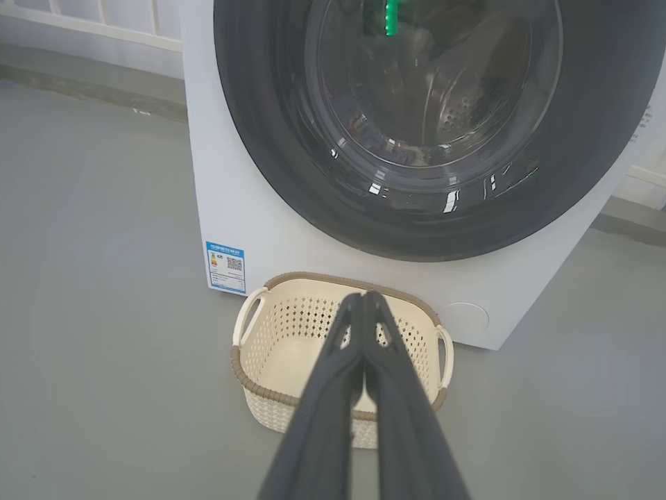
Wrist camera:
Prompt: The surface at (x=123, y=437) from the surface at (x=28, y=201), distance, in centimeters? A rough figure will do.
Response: About 60 cm.

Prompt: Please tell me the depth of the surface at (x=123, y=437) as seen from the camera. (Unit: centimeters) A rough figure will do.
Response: That's 46 cm.

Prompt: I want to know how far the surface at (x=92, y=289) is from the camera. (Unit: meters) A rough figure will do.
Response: 0.64 m, roughly.

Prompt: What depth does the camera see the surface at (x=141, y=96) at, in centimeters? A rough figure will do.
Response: It's about 108 cm away.

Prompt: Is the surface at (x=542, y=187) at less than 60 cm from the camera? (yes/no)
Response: Yes.

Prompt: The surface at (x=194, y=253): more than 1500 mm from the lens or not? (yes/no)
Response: No.

